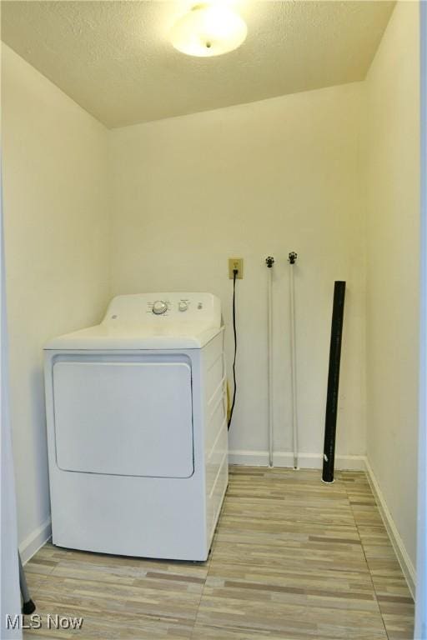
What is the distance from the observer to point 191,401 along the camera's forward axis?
4.90 feet

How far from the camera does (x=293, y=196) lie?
2289 millimetres

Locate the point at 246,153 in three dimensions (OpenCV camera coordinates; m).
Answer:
(0.19, -0.94, 2.31)

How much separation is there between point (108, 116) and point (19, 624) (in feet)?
7.44

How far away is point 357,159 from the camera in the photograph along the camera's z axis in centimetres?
222

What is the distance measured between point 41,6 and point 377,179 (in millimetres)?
1493

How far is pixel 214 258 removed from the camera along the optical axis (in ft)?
7.80

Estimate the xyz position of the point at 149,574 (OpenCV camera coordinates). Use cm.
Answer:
(-23, 93, 150)

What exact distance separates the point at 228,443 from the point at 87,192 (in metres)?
1.62

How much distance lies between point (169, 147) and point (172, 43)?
2.62 feet

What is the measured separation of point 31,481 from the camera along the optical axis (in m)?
1.65

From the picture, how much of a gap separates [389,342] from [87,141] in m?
1.82

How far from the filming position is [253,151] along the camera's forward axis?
2.31 metres

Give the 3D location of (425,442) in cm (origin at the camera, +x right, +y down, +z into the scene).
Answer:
(48, 28, 93)

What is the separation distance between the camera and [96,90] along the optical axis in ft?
6.46

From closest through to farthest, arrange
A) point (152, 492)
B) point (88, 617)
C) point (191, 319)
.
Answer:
point (88, 617)
point (152, 492)
point (191, 319)

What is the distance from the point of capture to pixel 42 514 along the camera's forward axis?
1708 millimetres

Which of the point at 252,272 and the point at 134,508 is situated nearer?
the point at 134,508

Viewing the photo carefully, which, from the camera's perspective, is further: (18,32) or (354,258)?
(354,258)

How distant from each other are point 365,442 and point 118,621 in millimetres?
1543

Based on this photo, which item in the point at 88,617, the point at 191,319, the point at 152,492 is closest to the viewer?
the point at 88,617

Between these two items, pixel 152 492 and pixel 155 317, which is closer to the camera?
pixel 152 492

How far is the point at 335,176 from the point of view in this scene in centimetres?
224
